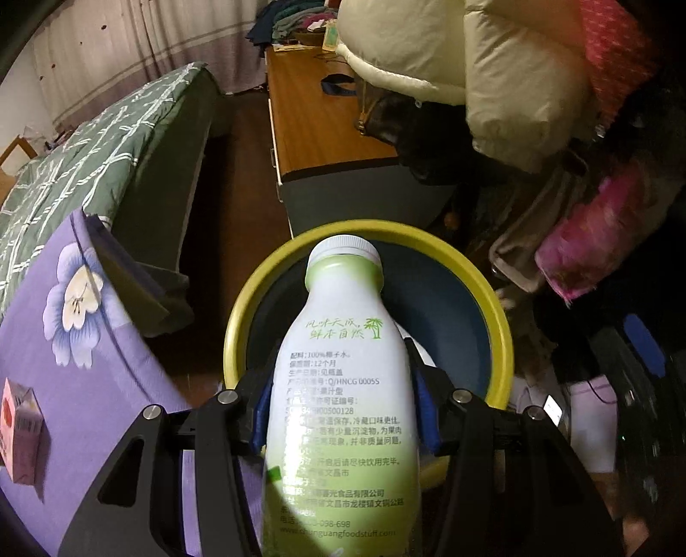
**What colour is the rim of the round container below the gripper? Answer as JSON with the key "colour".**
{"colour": "yellow"}

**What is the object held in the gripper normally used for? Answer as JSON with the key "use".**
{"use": "holding a drink"}

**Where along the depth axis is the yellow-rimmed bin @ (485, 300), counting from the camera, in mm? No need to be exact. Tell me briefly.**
It's about 209 mm away.

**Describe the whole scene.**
A black gripper holds a white and green plastic bottle above a round bin with a yellow rim in a cluttered bedroom. On the left are a bed with a green patterned cover and a purple floral cloth with a small pink box on it. A wooden-topped cabinet stands behind the bin, with coats and other clothes piled up on the right.

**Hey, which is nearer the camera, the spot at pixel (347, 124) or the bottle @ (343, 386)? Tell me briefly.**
The closer one is the bottle @ (343, 386).

